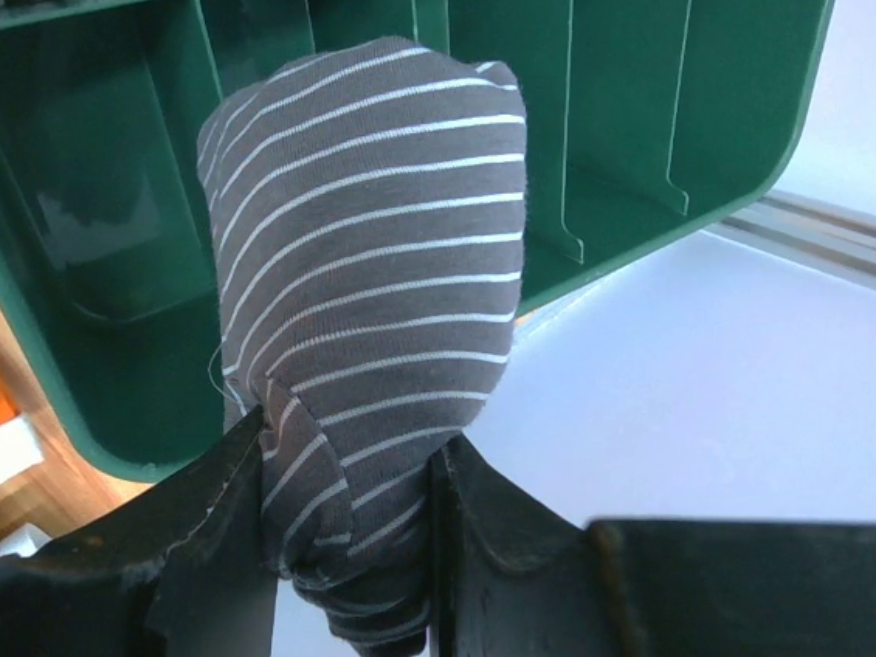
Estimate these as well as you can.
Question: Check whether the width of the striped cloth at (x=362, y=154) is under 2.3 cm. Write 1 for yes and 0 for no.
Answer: 0

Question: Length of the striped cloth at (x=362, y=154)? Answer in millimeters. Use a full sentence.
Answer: Along its longest axis, the striped cloth at (x=362, y=154) measures 109 mm.

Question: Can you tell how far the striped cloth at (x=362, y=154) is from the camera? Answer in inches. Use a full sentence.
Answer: The distance from the camera to the striped cloth at (x=362, y=154) is 4.3 in.

